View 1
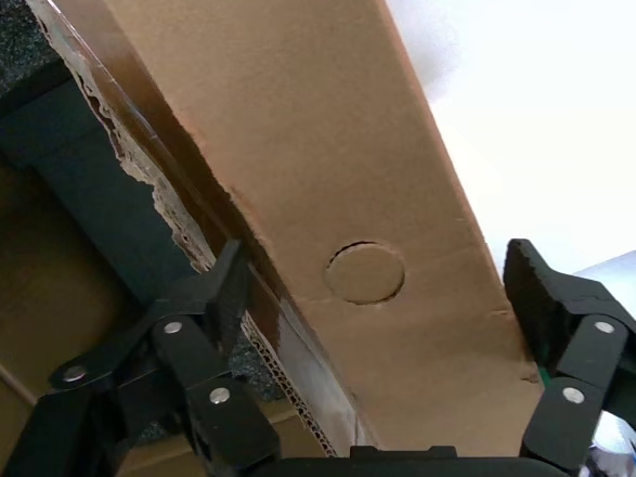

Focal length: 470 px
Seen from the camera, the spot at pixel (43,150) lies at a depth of 44.6 centimetres.
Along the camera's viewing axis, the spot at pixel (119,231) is 49.0 centimetres out.
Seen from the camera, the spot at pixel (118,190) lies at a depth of 46.6 centimetres.
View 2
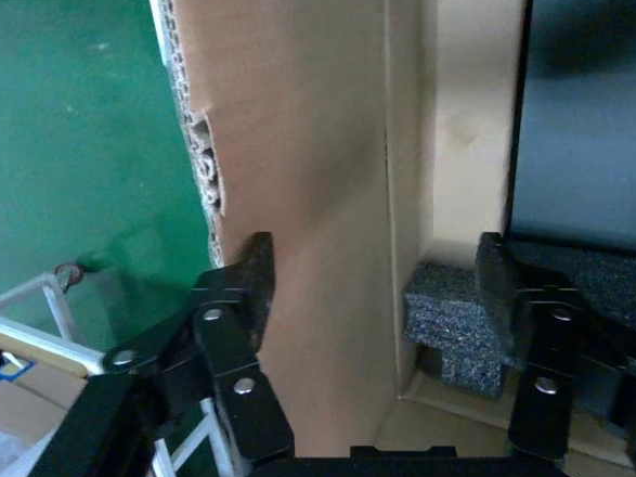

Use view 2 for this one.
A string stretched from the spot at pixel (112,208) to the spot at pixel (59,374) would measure 58.1 centimetres.
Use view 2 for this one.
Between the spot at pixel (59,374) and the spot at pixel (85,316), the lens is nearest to the spot at pixel (59,374).
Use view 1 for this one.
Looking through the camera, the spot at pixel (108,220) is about 48.3 centimetres away.
